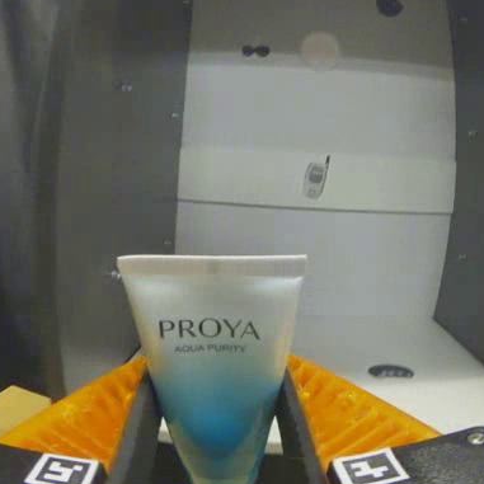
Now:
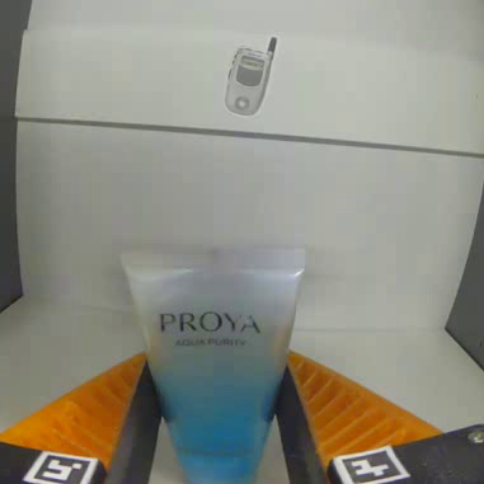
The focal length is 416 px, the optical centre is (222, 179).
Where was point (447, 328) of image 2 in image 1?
[434, 318]
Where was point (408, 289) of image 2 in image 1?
[408, 293]
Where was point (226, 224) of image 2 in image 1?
[304, 258]
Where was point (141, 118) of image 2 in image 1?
[256, 200]
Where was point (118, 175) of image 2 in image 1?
[243, 232]
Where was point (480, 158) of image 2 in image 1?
[447, 215]
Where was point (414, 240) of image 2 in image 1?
[409, 264]
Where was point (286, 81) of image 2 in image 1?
[336, 179]
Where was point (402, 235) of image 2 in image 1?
[402, 261]
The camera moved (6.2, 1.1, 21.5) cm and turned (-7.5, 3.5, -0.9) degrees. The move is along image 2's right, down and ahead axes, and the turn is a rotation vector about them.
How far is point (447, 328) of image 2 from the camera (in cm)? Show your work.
Same point in image 1: (434, 318)
Lens distortion: too large to triangulate
Depth by eye ≈ 26.0 cm
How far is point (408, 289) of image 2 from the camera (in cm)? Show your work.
Same point in image 1: (408, 293)
Lens distortion: too large to triangulate
Depth by eye ≈ 26.6 cm
